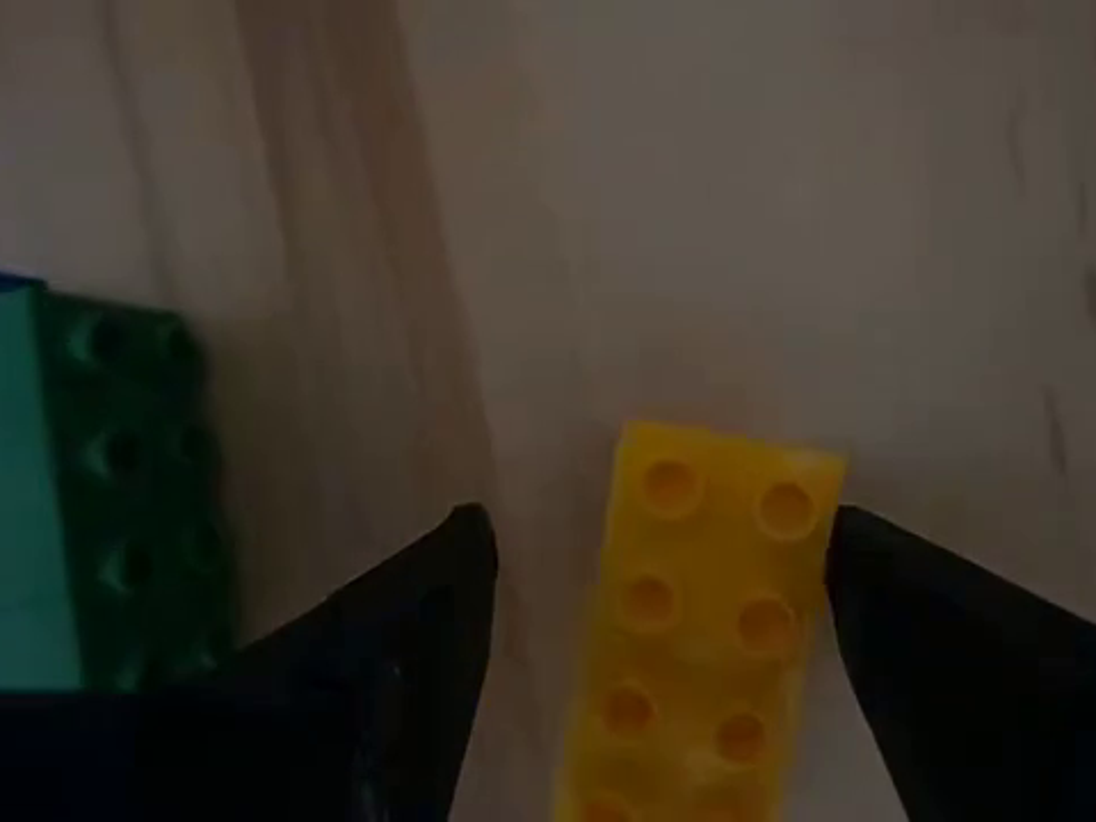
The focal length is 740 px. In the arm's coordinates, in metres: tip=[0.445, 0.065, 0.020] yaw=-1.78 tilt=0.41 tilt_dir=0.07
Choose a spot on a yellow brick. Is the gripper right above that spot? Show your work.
Yellow brick: at (704, 617)
Going straight down, the gripper lands at: (674, 545)
Offset right in the image ≈ 0.004 m
Offset up in the image ≈ -0.009 m
Image right, in the arm's axes = (cos(yaw), sin(yaw)) = (cos(-1.78), sin(-1.78)) = (-0.208, -0.978)
Image up, in the arm's axes = (-sin(yaw), cos(yaw)) = (0.978, -0.208)
Move = offset right × image right + offset up × image up = 0.004 × (-0.208, -0.978) + (-0.009) × (0.978, -0.208) = (-0.010, -0.002) m
New position = tip + move = (0.445, 0.065) + (-0.010, -0.002) = (0.435, 0.063) m
Distance to move = √((-0.010)² + (-0.002)²) = 0.010 m
Lined up (within 0.02 m)? 0.010 < 0.02, so yes
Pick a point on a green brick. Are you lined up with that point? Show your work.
Green brick: at (87, 503)
Going straight down, the gripper lands at: (674, 545)
Offset right in the image ≈ -0.084 m
Offset up in the image ≈ 0.007 m
Image right, in the arm's axes = (cos(yaw), sin(yaw)) = (cos(-1.78), sin(-1.78)) = (-0.208, -0.978)
Image up, in the arm's axes = (-sin(yaw), cos(yaw)) = (0.978, -0.208)
Move = offset right × image right + offset up × image up = -0.084 × (-0.208, -0.978) + 0.007 × (0.978, -0.208) = (0.024, 0.081) m
New position = tip + move = (0.445, 0.065) + (0.024, 0.081) = (0.469, 0.146) m
Distance to move = √(0.024² + 0.081²) = 0.084 m
Lined up (within 0.02 m)? 0.084 ≥ 0.02, so no
